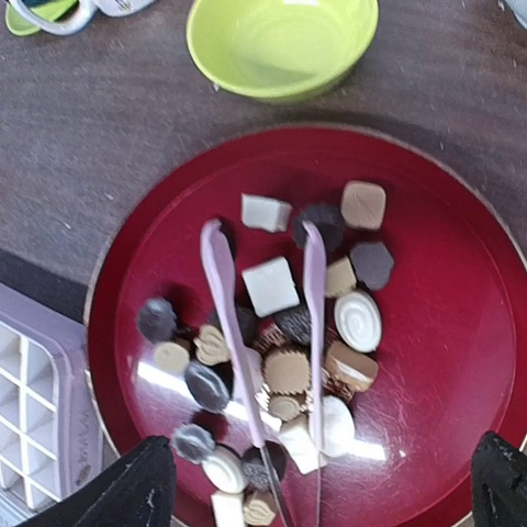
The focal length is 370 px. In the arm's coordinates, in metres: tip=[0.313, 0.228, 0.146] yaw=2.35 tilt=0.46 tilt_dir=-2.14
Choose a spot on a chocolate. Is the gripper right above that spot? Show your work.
Chocolate: pixel (371, 258)
Where the gripper would land: (341, 362)
Error right in the picture ≈ 0.017 m
Error up in the picture ≈ 0.059 m
Picture right, in the arm's axes = (cos(yaw), sin(yaw)) = (cos(2.35), sin(2.35)) = (-0.703, 0.711)
Picture up, in the arm's axes = (-sin(yaw), cos(yaw)) = (-0.711, -0.703)
Move = error right × picture right + error up × picture up = 0.017 × (-0.703, 0.711) + 0.059 × (-0.711, -0.703) = (-0.054, -0.029) m
Target = tip + move = (0.313, 0.228) + (-0.054, -0.029) = (0.259, 0.199) m
Distance to move = √((-0.054)² + (-0.029)²) = 0.061 m
Lined up (within 0.02 m)? 0.061 ≥ 0.02, so no
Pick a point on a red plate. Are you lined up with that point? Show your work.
Red plate: pixel (461, 348)
Where the gripper would land: (341, 362)
Error right in the picture ≈ 0.076 m
Error up in the picture ≈ 0.001 m
Picture right, in the arm's axes = (cos(yaw), sin(yaw)) = (cos(2.35), sin(2.35)) = (-0.703, 0.711)
Picture up, in the arm's axes = (-sin(yaw), cos(yaw)) = (-0.711, -0.703)
Move = error right × picture right + error up × picture up = 0.076 × (-0.703, 0.711) + 0.001 × (-0.711, -0.703) = (-0.054, 0.053) m
Target = tip + move = (0.313, 0.228) + (-0.054, 0.053) = (0.259, 0.281) m
Distance to move = √((-0.054)² + 0.053²) = 0.076 m
Lined up (within 0.02 m)? 0.076 ≥ 0.02, so no
